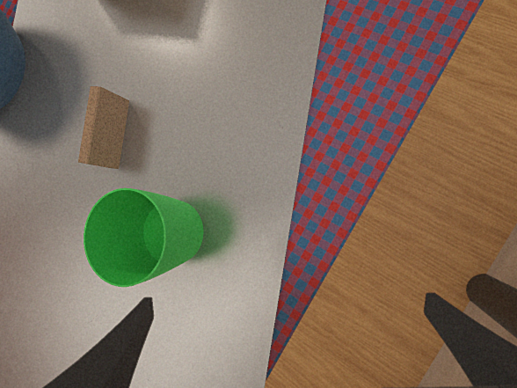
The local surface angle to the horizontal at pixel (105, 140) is 90 deg.
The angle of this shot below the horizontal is 73 deg.
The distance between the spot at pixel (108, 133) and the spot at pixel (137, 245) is 0.08 m.
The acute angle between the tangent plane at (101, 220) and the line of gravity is 3 deg.
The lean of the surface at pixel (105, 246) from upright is 4 deg.
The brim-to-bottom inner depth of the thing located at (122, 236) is 0.05 m.
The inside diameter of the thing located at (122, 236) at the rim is 0.05 m.
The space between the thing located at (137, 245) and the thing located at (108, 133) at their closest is 0.04 m.
